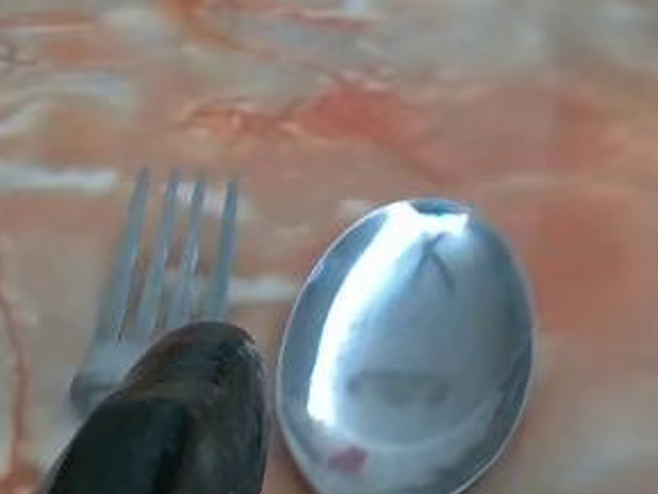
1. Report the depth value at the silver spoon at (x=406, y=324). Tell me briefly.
The silver spoon at (x=406, y=324) sits 14.0 centimetres from the camera.
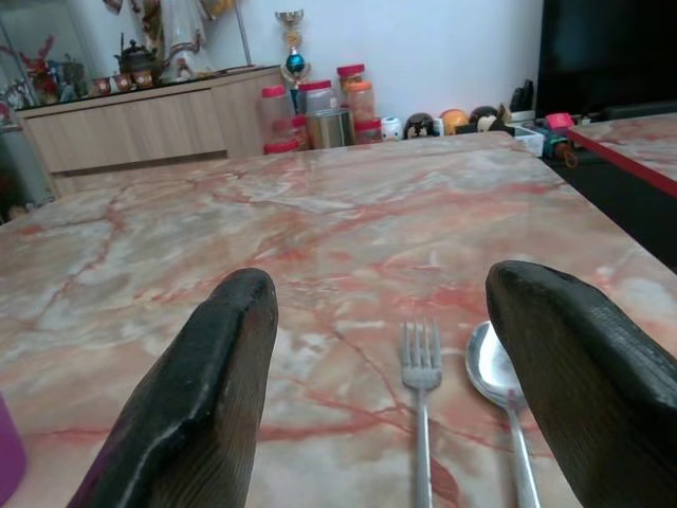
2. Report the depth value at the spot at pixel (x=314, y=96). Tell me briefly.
The spot at pixel (x=314, y=96) sits 134.7 centimetres from the camera.
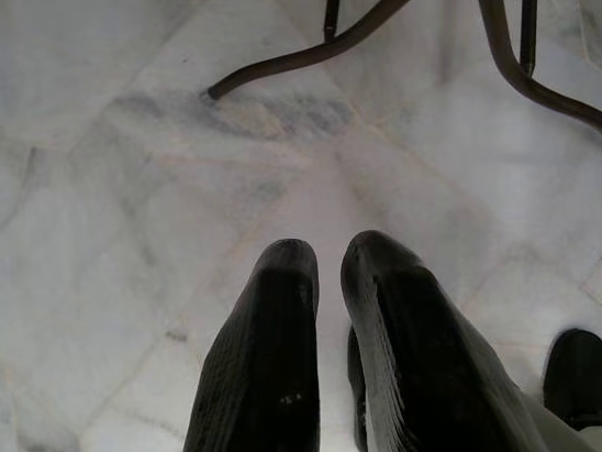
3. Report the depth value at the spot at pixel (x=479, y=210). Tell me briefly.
The spot at pixel (x=479, y=210) sits 66.6 centimetres from the camera.
